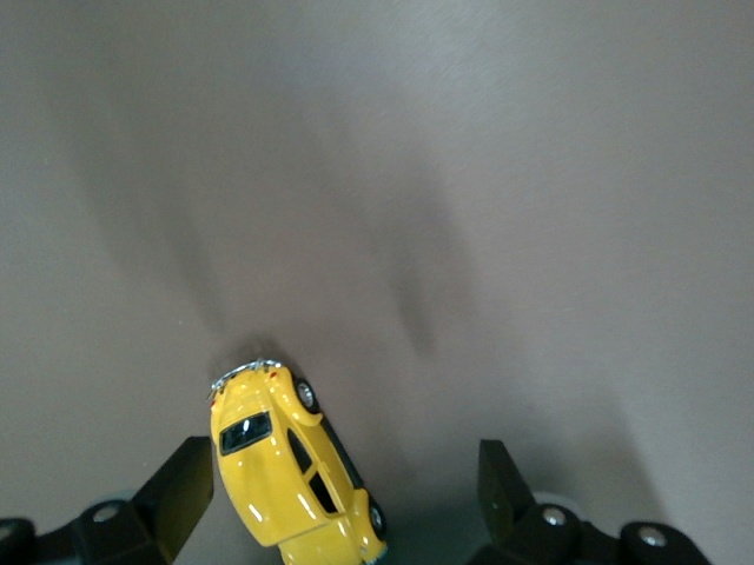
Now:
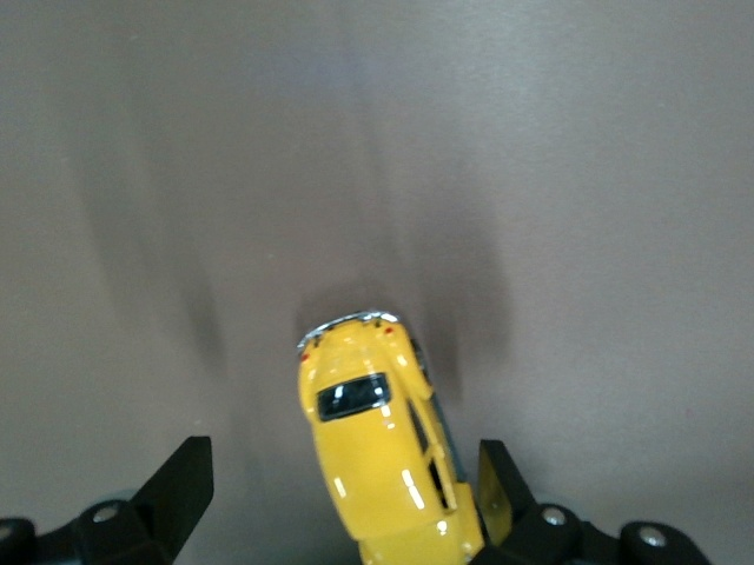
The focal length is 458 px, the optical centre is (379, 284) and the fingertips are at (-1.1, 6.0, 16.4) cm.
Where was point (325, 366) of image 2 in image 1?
[226, 410]
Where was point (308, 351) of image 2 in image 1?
[215, 397]
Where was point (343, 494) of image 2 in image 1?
[245, 510]
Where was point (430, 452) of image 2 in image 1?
[313, 469]
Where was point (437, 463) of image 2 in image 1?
[323, 476]
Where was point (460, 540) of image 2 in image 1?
[353, 537]
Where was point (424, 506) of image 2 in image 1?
[312, 514]
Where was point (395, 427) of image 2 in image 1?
[280, 453]
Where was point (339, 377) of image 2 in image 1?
[235, 418]
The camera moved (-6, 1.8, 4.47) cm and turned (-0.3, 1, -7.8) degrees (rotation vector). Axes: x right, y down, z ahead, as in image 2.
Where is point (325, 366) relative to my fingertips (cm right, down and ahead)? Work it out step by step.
Match in image 1: (226, 410)
Lens distortion: small
Corrected for the turn = (226, 410) rotated by (0.3, -1, 7.8) degrees = (202, 386)
Parallax in x = 202 - 325 = -123 px
Pixels from centre = 202 - 379 = -177 px
Depth = (focal length * move right - pixels from centre * move ahead) / parallax = (458 * (-6) - (-177) * 4.47) / (-123) = (-2748 - (-791.19)) / (-123) = -1956.81 / (-123) = 15.9 cm
Right of the camera = (x - centre x) * depth / focal length = (325 - 379) * 15.9 / 458 = -1.9 cm
Down from the camera = (y - centre y) * depth / focal length = (366 - 284) * 15.9 / 458 = 2.8 cm
Offset = (right, down, depth) - fingertips = (-1.9, 2.8, 15.9) - (-1.1, 6.0, 16.4) = (-0.8, -3.2, -0.5) cm
Would the fingertips close on that exact spot? no
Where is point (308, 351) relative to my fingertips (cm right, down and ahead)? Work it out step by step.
Match in image 1: (215, 397)
Lens distortion: small
Corrected for the turn = (215, 397) rotated by (0.3, -1, 7.8) degrees = (192, 371)
Parallax in x = 192 - 308 = -116 px
Pixels from centre = 192 - 379 = -187 px
Depth = (focal length * move right - pixels from centre * move ahead) / parallax = (458 * (-6) - (-187) * 4.47) / (-116) = (-2748 - (-835.89)) / (-116) = -1912.11 / (-116) = 16.5 cm
Right of the camera = (x - centre x) * depth / focal length = (308 - 379) * 16.5 / 458 = -2.6 cm
Down from the camera = (y - centre y) * depth / focal length = (351 - 284) * 16.5 / 458 = 2.4 cm
Offset = (right, down, depth) - fingertips = (-2.6, 2.4, 16.5) - (-1.1, 6.0, 16.4) = (-1.5, -3.6, 0.1) cm
Would the fingertips close on that exact spot? no
